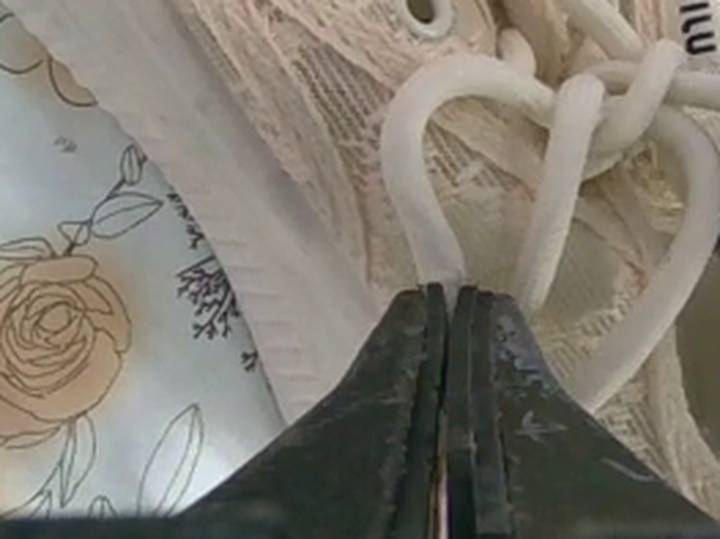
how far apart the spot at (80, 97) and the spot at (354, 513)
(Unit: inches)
It's about 4.7 in.
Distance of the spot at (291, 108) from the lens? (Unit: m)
Somewhere near 0.144 m.
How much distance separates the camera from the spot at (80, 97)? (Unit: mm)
About 184 mm.
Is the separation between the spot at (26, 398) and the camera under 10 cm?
nope
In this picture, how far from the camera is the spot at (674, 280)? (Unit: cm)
Approximately 14.9 cm.
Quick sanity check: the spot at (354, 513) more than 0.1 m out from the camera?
nope
